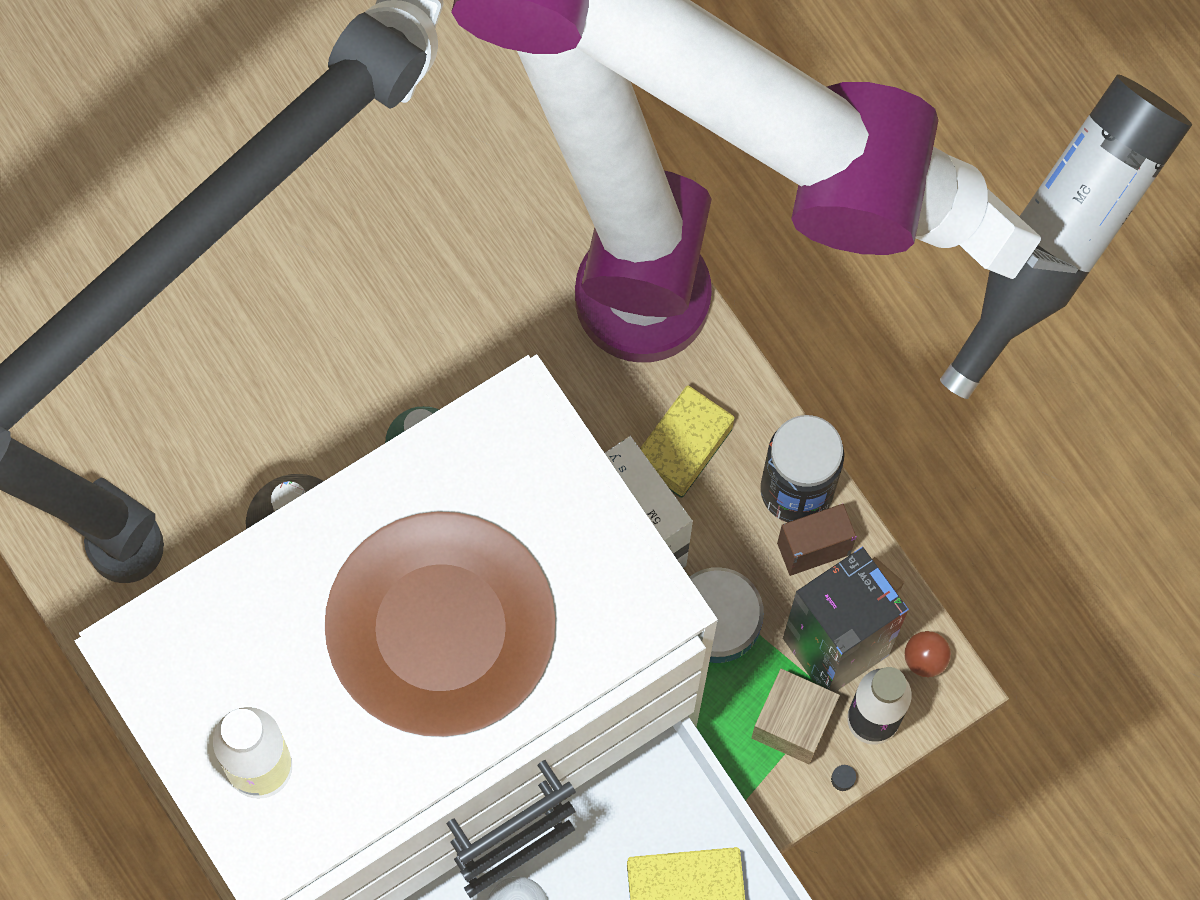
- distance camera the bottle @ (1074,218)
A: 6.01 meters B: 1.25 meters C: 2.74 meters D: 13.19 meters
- C
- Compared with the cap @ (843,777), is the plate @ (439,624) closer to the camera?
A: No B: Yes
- B
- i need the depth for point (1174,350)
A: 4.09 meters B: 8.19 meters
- A
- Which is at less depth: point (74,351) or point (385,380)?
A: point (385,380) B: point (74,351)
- B
